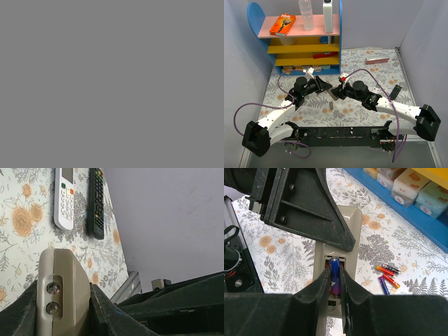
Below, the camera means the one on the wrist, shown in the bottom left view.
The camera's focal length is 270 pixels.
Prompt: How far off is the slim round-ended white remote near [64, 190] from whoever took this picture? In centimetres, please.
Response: It's about 48.9 centimetres away.

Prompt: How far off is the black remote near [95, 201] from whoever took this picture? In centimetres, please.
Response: It's about 61.0 centimetres away.

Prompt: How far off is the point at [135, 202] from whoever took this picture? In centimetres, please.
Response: It's about 76.8 centimetres away.

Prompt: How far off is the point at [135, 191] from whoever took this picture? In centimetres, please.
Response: It's about 76.0 centimetres away.

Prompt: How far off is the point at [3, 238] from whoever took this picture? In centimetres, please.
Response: It's about 36.3 centimetres away.

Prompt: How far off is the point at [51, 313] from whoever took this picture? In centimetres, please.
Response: It's about 9.9 centimetres away.

